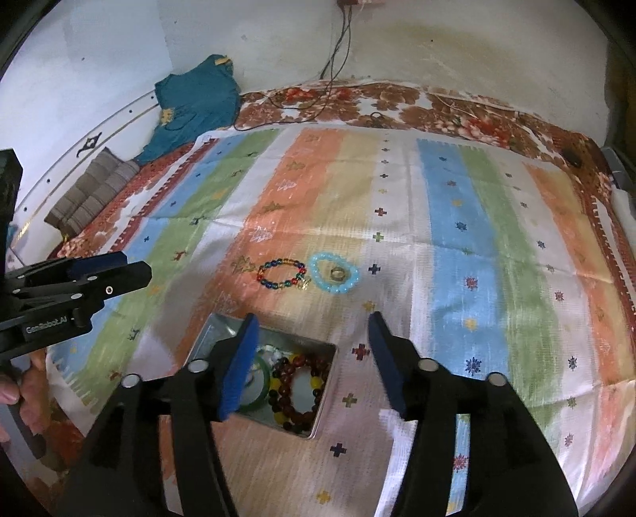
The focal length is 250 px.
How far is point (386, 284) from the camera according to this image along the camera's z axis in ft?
1.017

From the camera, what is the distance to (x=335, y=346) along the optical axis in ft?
0.675

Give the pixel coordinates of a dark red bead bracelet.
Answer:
[294,393]

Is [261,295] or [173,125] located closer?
[261,295]

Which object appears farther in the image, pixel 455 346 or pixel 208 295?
pixel 208 295

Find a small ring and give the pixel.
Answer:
[338,273]

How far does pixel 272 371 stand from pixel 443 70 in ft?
3.396

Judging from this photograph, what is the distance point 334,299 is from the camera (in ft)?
1.015

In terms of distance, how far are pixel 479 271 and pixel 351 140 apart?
0.443 m

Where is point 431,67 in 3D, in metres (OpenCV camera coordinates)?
(0.421, -0.709, 0.616)

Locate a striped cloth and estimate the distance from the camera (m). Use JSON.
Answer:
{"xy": [449, 207], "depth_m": 0.386}

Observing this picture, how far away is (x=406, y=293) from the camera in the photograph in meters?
0.297

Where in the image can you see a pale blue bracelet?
(318,274)

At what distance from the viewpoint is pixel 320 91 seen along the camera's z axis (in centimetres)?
79.0

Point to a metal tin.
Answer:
[324, 402]

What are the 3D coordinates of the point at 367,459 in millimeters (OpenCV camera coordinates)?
(49, 195, 178)

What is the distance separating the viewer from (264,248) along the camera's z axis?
0.377 metres

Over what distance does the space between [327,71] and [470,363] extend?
1.030 meters

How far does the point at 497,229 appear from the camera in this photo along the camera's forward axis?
345mm

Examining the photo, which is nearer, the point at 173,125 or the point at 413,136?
the point at 413,136

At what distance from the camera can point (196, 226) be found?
0.425 m

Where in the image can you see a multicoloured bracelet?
(280, 274)

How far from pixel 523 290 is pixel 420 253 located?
18.2 cm
